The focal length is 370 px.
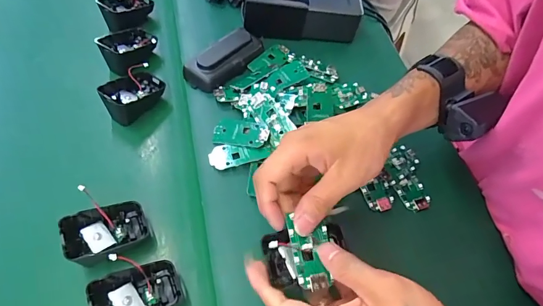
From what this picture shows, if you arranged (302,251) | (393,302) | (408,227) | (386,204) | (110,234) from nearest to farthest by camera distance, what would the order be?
(393,302)
(302,251)
(110,234)
(386,204)
(408,227)

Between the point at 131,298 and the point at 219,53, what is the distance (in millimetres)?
284

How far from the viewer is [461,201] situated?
0.411 metres

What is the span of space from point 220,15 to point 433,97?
1.131 ft

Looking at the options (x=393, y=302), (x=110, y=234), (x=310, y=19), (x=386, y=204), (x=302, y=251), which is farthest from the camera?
(x=310, y=19)

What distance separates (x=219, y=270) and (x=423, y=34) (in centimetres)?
160.3

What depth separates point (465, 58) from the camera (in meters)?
0.356

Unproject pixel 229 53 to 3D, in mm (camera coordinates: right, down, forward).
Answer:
(-52, -121, 452)

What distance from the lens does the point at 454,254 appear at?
1.306 feet

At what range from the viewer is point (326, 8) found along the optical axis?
480mm

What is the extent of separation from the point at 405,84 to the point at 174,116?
10.70 inches

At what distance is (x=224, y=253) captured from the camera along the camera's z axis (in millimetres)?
358

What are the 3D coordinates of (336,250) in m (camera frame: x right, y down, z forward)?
(0.050, 0.074, 0.284)

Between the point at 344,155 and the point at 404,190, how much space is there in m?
0.145

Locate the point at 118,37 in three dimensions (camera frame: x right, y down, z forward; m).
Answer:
(-0.196, -0.147, 0.474)

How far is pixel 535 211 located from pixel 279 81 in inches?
11.26

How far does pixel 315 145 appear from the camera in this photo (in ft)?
0.935

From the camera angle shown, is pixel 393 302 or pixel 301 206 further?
pixel 301 206

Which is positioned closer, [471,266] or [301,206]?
[301,206]

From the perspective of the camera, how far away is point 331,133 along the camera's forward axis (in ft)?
0.947

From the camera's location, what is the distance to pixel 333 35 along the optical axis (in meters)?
0.513

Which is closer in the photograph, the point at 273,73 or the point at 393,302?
the point at 393,302

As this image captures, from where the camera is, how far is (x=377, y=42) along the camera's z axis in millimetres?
571
